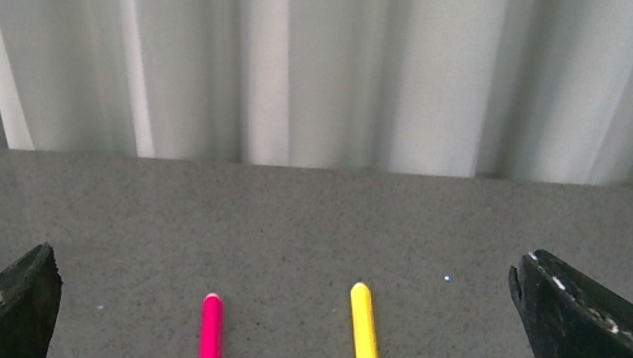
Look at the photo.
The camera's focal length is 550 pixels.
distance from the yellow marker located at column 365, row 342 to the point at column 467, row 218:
21.4 cm.
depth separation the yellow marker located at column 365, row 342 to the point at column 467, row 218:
16.5 cm.
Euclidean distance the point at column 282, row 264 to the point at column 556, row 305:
41.3 cm.
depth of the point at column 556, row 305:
9.5 cm.
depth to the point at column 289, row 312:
45.1 cm.
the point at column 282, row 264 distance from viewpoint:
49.9 cm.
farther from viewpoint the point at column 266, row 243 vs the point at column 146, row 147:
The point at column 146, row 147.
